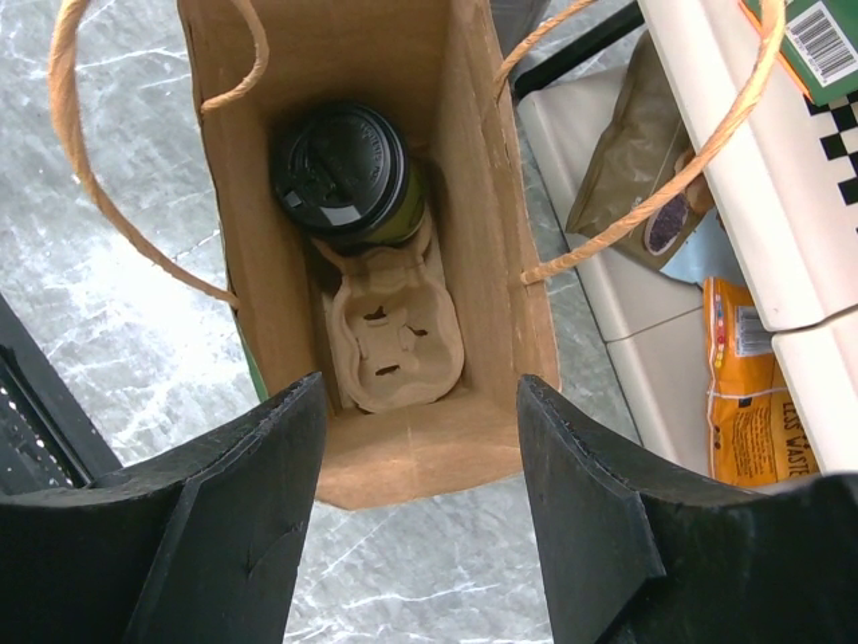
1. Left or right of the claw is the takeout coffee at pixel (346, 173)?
left
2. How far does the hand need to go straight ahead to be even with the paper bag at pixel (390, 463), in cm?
approx. 0.9 cm
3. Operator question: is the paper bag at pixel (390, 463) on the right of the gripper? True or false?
false
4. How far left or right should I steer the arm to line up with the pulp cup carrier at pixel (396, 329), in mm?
left 32 mm
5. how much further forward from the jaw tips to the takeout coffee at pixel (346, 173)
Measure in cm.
approx. 19.2 cm
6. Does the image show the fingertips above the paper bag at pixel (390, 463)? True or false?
true
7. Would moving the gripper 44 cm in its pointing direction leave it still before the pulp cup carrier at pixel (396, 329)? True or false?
false
